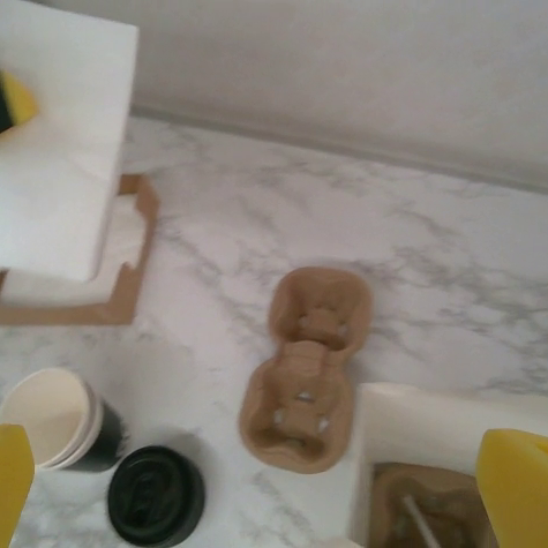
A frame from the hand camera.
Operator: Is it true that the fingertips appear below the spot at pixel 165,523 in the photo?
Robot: No.
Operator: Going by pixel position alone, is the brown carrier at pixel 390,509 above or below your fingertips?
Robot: The brown carrier at pixel 390,509 appears below the fingertips in the photo.
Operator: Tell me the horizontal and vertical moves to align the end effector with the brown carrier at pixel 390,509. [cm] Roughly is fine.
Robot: Adjust 12cm to the right and 27cm down.
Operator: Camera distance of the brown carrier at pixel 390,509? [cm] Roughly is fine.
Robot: Roughly 39cm from the viewpoint.
